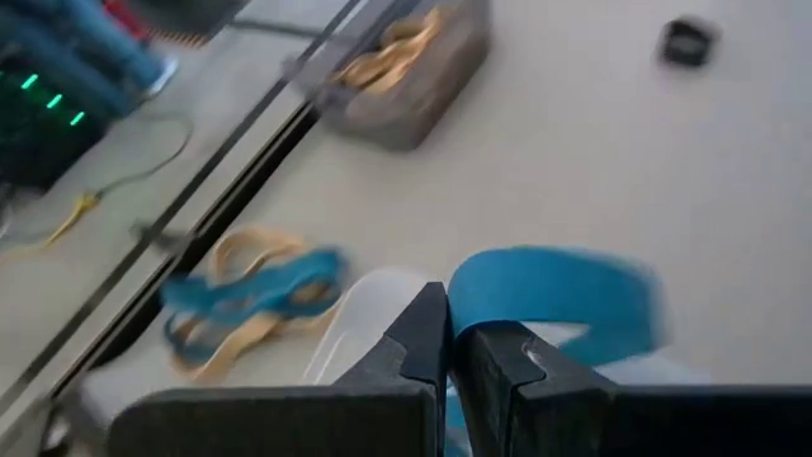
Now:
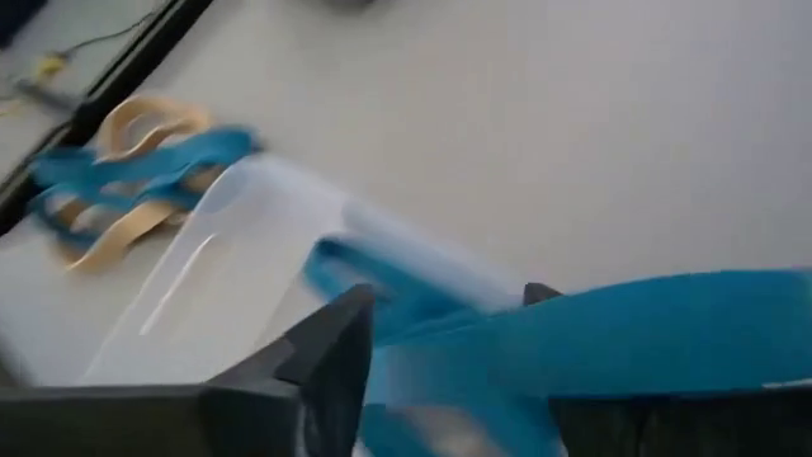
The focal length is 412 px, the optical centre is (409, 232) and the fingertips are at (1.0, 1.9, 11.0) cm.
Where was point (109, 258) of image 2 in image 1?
[221, 368]
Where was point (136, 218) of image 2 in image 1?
[248, 329]
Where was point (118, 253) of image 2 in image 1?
[229, 361]
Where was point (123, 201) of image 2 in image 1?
[233, 316]
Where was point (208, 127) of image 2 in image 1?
[309, 249]
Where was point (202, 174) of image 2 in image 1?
[305, 287]
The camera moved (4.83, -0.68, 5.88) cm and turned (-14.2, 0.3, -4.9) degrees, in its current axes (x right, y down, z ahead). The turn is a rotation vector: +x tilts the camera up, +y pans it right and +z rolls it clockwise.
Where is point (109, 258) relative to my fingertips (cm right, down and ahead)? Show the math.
Same point in image 1: (221, 368)
Lens distortion: small
Corrected for the turn = (221, 368) rotated by (14.2, -0.3, 4.9) degrees = (220, 246)
Parallax in x = 220 - 109 = 111 px
Pixels from centre = 220 - 409 = -189 px
Depth = (focal length × move right - pixels from centre × move ahead) / parallax = (412 × 4.83 - (-189) × 5.88) / 111 = (1989.96 - (-1111.32)) / 111 = 3101.28 / 111 = 27.9 cm
Right of the camera ≈ -20.6 cm
Down from the camera ≈ 1.8 cm
From the fingertips = (right, down, depth) - fingertips = (-20.6, 1.8, 27.9) - (1.0, 1.9, 11.0) = (-21.6, -0.1, 16.9) cm
Between the fingers? no
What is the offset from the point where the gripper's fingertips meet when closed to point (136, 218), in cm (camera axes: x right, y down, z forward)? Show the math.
Same point in image 1: (248, 329)
Lens distortion: small
Corrected for the turn = (248, 329) rotated by (14.2, -0.3, 4.9) degrees = (246, 212)
Parallax in x = 246 - 136 = 110 px
Pixels from centre = 246 - 409 = -163 px
Depth = (focal length × move right - pixels from centre × move ahead) / parallax = (412 × 4.83 - (-163) × 5.88) / 110 = (1989.96 - (-958.44)) / 110 = 2948.4 / 110 = 26.8 cm
Right of the camera ≈ -18.0 cm
Down from the camera ≈ -0.9 cm
From the fingertips = (right, down, depth) - fingertips = (-18.0, -0.9, 26.8) - (1.0, 1.9, 11.0) = (-19.0, -2.8, 15.8) cm
Between the fingers? no
